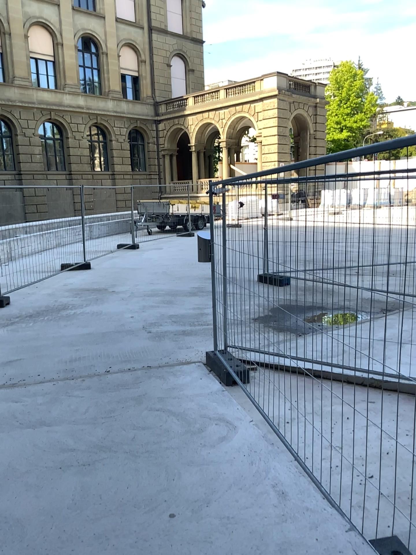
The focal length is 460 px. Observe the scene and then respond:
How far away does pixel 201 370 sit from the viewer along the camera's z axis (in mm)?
4723

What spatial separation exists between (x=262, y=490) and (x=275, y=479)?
14 centimetres

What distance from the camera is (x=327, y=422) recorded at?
3566 mm

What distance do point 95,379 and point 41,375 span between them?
0.62 m

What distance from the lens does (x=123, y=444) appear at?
3.02 m

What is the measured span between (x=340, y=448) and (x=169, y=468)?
1.27 meters

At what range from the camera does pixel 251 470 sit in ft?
8.54

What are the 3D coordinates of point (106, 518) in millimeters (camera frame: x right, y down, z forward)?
(-483, 1179, 2205)

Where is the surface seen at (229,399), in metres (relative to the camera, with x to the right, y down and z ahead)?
(0.19, 1.07, 3.88)

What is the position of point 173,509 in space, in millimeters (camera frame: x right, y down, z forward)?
(-165, 1160, 2248)

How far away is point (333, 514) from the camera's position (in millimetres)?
2229

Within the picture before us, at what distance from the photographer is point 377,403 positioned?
3748mm

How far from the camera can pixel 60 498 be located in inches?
94.2

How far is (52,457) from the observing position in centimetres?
288

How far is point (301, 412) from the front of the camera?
378 centimetres
